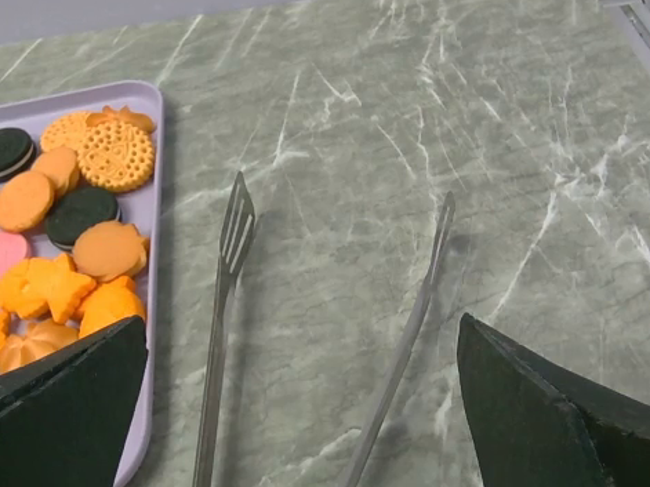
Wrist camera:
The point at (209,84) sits 419 mm from the camera.
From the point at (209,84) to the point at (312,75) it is 80 mm.
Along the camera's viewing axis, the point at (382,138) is 362 mm out.
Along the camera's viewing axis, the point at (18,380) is 98 mm out.
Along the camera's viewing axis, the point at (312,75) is 413 mm out.
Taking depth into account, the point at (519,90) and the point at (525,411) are 326 mm apart.
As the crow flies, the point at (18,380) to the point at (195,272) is 212 mm.
